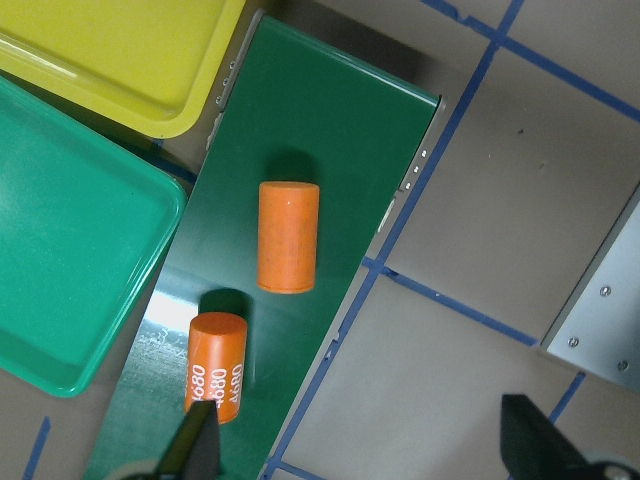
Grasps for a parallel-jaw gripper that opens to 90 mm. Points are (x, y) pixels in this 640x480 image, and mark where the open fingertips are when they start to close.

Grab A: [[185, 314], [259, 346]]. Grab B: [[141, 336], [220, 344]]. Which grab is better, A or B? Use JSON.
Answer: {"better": "A", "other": "finger_hits_object"}

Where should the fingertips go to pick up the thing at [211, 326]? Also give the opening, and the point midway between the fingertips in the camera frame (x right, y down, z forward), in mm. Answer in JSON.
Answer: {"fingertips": [[178, 359], [256, 369]], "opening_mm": 66, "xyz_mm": [-88, 105, 394]}

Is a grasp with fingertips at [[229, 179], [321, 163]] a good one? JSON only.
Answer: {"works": false, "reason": "slips"}

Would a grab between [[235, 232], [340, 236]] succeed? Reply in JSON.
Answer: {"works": true}

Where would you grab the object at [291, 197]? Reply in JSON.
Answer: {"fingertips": [[246, 234], [330, 236]]}

